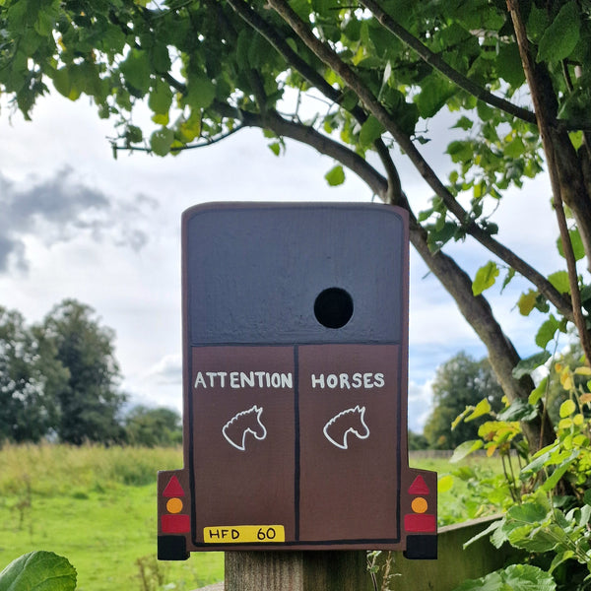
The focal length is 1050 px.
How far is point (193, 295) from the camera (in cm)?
82.6
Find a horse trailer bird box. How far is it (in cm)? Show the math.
Pixel: (296, 386)
Endpoints: (294, 206), (299, 549)
Apparent size = sqrt((299 - 294)^2 + (549 - 206)^2) = 343 px
Physical size ≈ 27.0 cm
Depth = focal length * physical size / apparent size = 1050 * 27.0 / 343 = 82.7 cm
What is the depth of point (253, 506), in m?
0.819
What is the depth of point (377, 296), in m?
0.830
